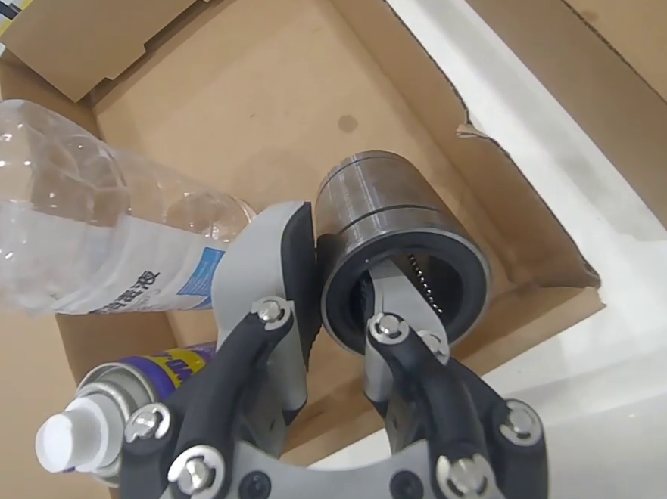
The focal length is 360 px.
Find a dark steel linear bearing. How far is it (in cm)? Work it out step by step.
Position in the image: (398, 227)
Opposite edges: (317, 256), (476, 243)
Apparent size = √((476 − 317)² + (256 − 243)²) = 160 px
Physical size ≈ 5.1 cm
Distance = focal length × physical size ÷ apparent size = 360 × 5.1 ÷ 160 = 11.5 cm
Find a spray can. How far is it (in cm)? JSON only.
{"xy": [110, 400], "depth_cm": 11.8}
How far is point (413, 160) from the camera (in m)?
0.202
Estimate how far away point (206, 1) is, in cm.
26.1
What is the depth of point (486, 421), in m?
0.073
